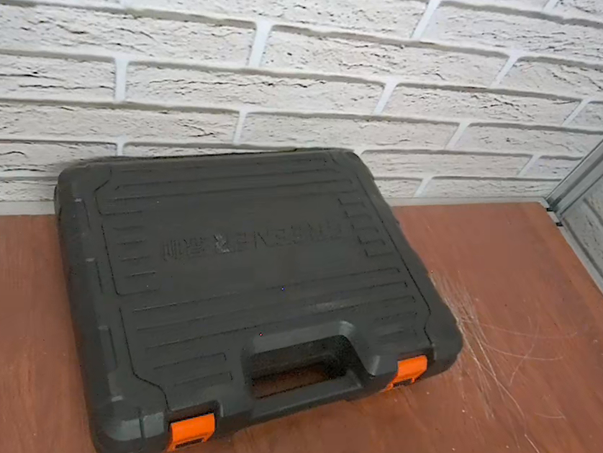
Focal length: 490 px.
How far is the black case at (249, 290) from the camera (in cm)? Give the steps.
Actual span ≈ 27.3 cm
Edges: (211, 155), (284, 414)
Span in pixels = √((284 − 211)² + (414 − 155)²) = 269 px
Depth = focal length × actual span / span in pixels = 490 × 27.3 / 269 = 49.7 cm
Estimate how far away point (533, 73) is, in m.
0.596
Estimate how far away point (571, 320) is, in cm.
66.0
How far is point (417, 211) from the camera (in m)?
0.698
